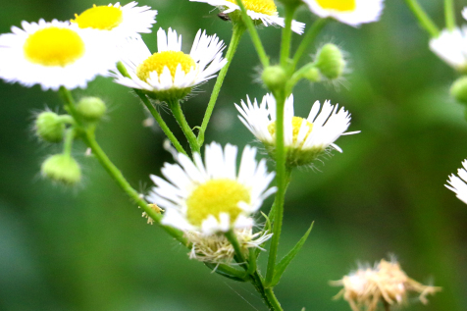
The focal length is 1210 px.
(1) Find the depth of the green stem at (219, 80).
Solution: It's about 17.1cm away.
